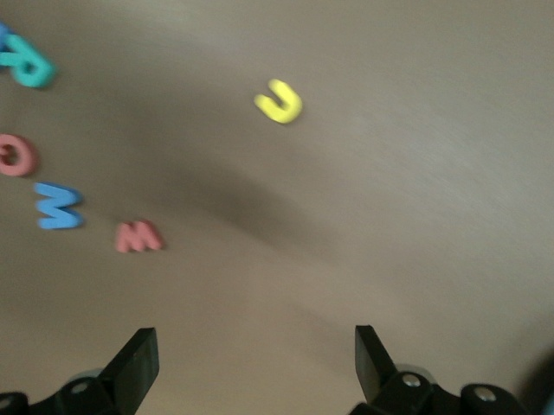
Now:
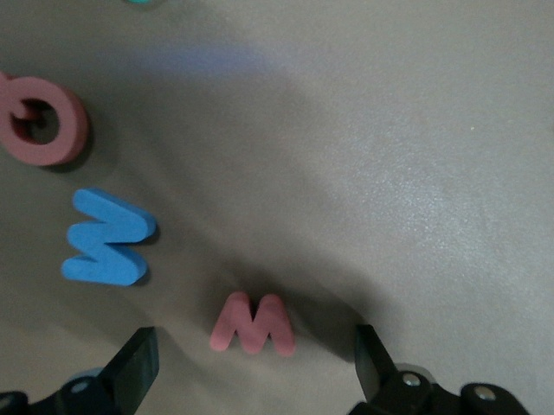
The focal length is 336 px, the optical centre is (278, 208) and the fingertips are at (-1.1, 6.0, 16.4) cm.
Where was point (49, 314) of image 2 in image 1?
[35, 250]
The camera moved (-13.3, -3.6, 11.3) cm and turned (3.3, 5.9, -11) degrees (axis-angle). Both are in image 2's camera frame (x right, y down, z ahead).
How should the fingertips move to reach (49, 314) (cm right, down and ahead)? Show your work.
Same point in image 1: (35, 250)
Lens distortion: small
Without the rotation = (35, 250) rotated by (-3.3, -5.9, 11) degrees = (-29, 219)
Disparity in y = 219 - 314 = -95 px
Pixels from centre = 219 - 208 = 11 px
Depth = (focal length * move down - pixels from centre * move ahead) / disparity = (336 * (-3.6) - 11 * 11.3) / (-95) = (-1209.6 - 124.3) / (-95) = -1333.9 / (-95) = 14.0 cm
Right of the camera ~ -9.7 cm
Down from the camera ~ 4.5 cm
From the fingertips = (right, down, depth) - fingertips = (-9.7, 4.5, 14.0) - (-1.1, 6.0, 16.4) = (-8.6, -1.5, -2.4) cm
Would the fingertips close on that exact spot? no
